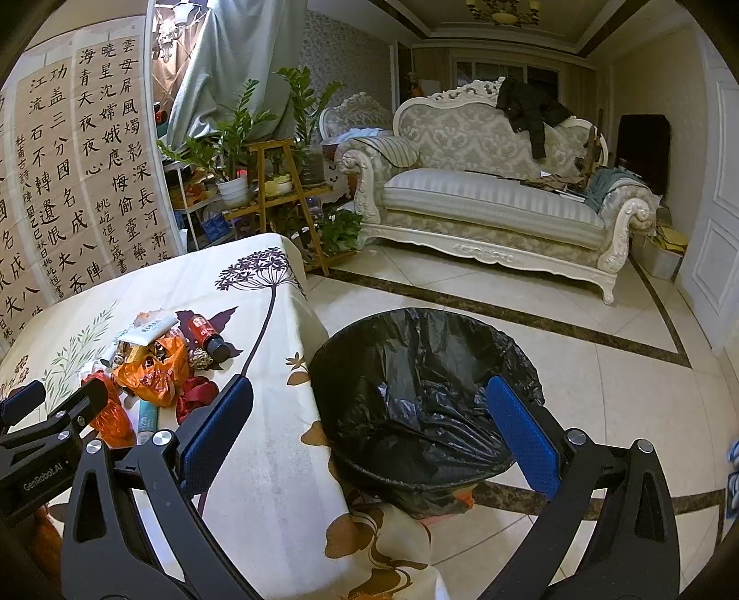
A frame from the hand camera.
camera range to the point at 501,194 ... 1.3 metres.
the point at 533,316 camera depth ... 1.2 metres.
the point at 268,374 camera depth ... 0.2 metres.
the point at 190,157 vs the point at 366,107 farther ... The point at 366,107.
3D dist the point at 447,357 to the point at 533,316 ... 1.1 metres.
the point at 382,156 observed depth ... 1.5 metres.
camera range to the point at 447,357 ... 0.4 metres.
